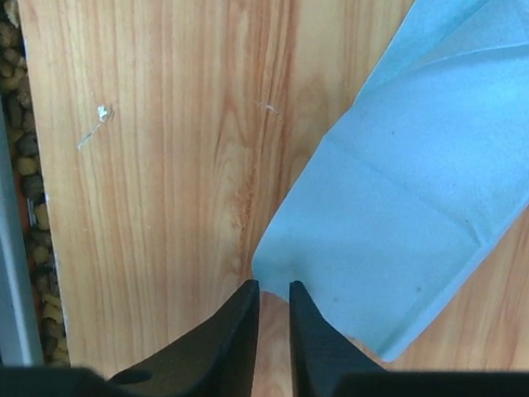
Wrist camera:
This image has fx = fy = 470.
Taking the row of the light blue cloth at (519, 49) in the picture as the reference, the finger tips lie below it.
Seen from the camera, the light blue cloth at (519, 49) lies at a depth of 120 millimeters.
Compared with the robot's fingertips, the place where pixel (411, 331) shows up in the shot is lower.
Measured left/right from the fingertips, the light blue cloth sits 65 millimeters right.
